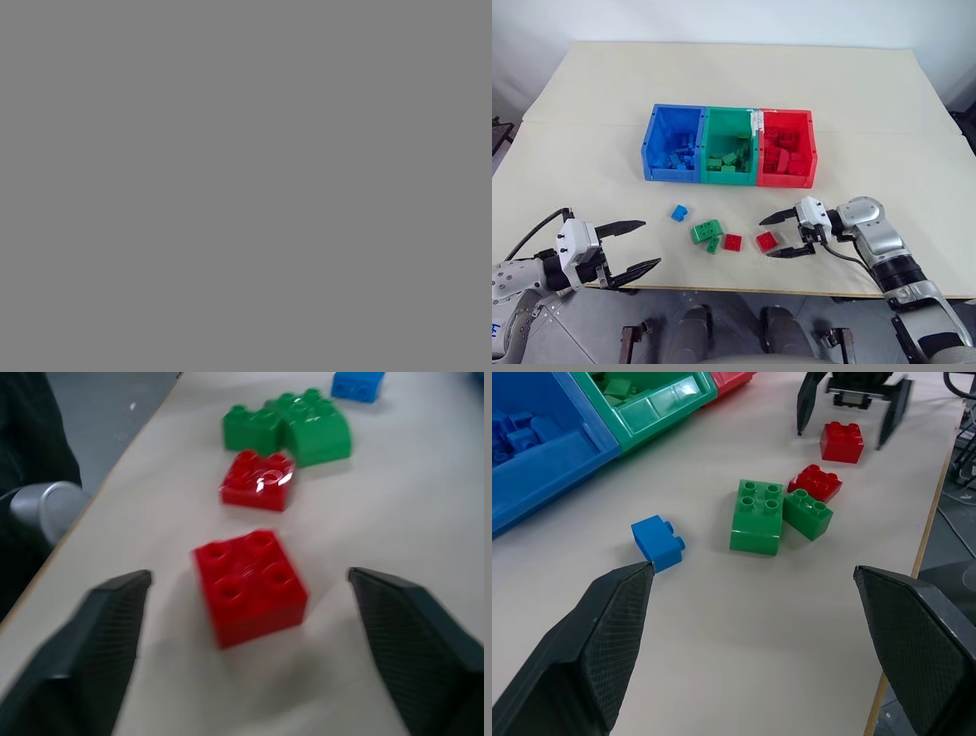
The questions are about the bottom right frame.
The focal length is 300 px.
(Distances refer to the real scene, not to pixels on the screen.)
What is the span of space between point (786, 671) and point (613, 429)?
198mm

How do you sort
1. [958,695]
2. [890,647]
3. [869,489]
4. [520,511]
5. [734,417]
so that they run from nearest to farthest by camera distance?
1. [958,695]
2. [890,647]
3. [520,511]
4. [869,489]
5. [734,417]

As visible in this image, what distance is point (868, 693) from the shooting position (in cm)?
13.7

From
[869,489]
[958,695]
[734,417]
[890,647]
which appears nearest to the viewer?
[958,695]

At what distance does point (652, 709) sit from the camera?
0.13m

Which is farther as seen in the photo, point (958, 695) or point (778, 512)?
point (778, 512)

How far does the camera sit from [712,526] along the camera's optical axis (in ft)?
0.69

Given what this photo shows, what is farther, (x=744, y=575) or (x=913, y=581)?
(x=744, y=575)

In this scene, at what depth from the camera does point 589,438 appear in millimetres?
204

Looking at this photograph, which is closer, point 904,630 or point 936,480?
point 904,630

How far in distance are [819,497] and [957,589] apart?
300 millimetres

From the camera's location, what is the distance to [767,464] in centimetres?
25.6

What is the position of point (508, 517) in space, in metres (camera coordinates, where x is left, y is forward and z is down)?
(0.132, 0.172, -0.022)

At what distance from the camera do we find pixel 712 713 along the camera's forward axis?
0.429 feet

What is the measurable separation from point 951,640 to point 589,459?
218 millimetres

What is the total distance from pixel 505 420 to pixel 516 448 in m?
0.03

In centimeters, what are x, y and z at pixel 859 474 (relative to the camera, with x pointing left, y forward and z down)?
(-10.5, 24.8, -6.7)

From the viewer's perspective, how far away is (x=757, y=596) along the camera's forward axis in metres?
0.17

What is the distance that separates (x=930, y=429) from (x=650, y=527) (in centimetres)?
28.9

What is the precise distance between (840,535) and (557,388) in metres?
0.21

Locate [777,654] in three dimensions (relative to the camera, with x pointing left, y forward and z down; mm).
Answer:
(-22, 149, 50)

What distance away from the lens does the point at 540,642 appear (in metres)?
0.06

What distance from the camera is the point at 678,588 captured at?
0.574 ft
